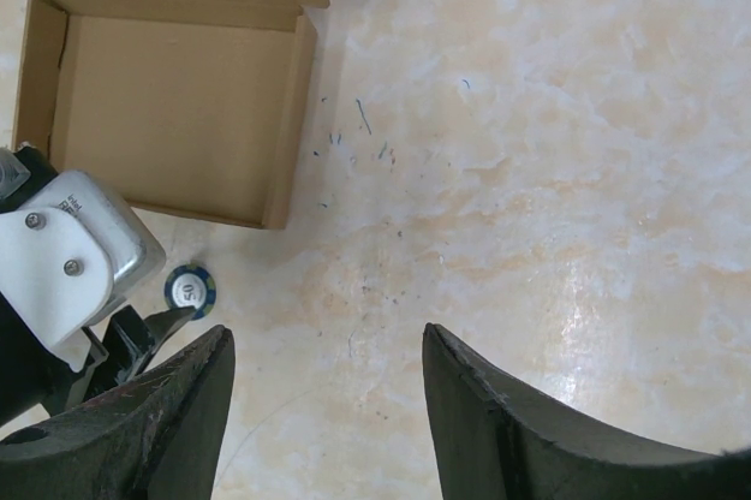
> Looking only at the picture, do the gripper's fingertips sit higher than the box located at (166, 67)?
No.
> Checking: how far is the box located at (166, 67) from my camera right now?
The box located at (166, 67) is at a depth of 36.4 centimeters.
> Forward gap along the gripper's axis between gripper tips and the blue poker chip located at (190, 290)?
The approach-axis offset between the TCP and the blue poker chip located at (190, 290) is 14.1 centimeters.
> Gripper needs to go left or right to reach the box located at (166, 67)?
From the hand's current position, the box located at (166, 67) is to the left.
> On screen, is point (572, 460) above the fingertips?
No.
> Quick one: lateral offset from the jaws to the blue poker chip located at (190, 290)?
The side offset from the fingertips to the blue poker chip located at (190, 290) works out to 10.2 centimeters to the left.
